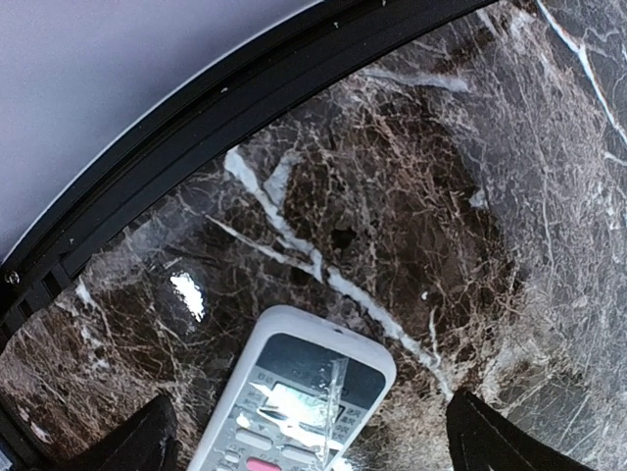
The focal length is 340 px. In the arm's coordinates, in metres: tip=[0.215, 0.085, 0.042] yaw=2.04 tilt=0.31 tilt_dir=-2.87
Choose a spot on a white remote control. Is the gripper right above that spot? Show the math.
White remote control: pixel (310, 380)
Spot straight below the gripper: (309, 389)
Error right in the image ≈ 0.000 m
Error up in the image ≈ 0.004 m
Image right, in the arm's axes = (cos(yaw), sin(yaw)) = (cos(2.04), sin(2.04)) = (-0.452, 0.892)
Image up, in the arm's axes = (-sin(yaw), cos(yaw)) = (-0.892, -0.452)
Move = error right × image right + error up × image up = 0.000 × (-0.452, 0.892) + 0.004 × (-0.892, -0.452) = (-0.004, -0.002) m
Target = tip + move = (0.215, 0.085) + (-0.004, -0.002) = (0.211, 0.083) m
Length of the move = √((-0.004)² + (-0.002)²) = 0.004 m
Lined up (within 0.02 m)? 0.004 < 0.02, so yes
